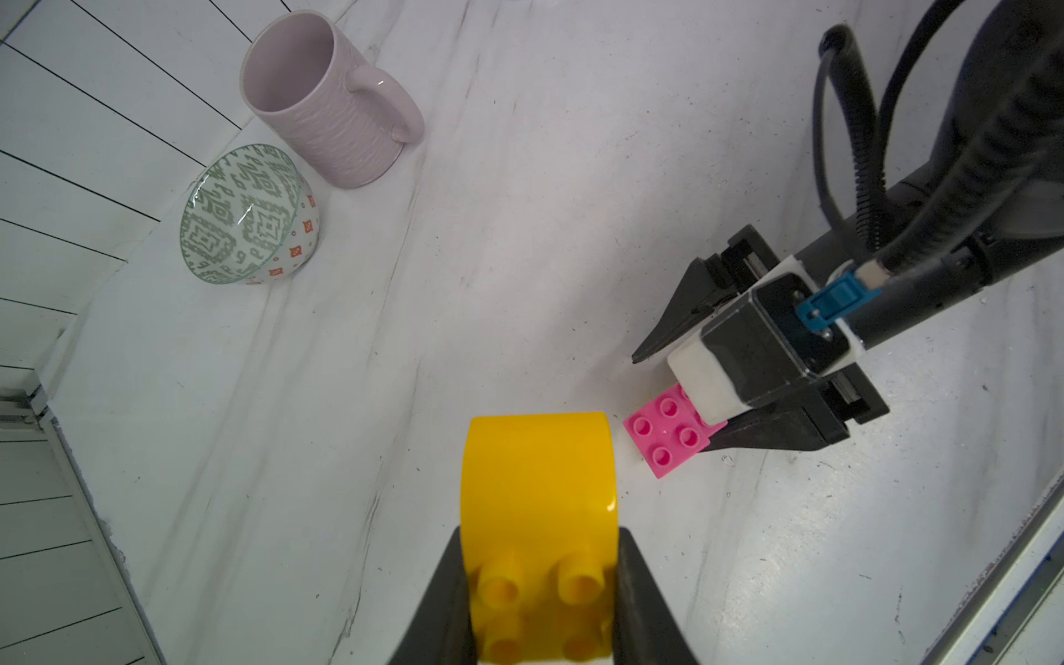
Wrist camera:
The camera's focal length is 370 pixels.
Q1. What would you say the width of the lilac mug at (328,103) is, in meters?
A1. About 0.087 m

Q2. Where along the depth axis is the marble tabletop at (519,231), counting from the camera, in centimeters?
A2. About 30.5 cm

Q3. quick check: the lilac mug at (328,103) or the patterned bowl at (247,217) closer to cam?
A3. The lilac mug

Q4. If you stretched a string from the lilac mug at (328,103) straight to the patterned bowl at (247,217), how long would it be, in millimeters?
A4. About 135 mm

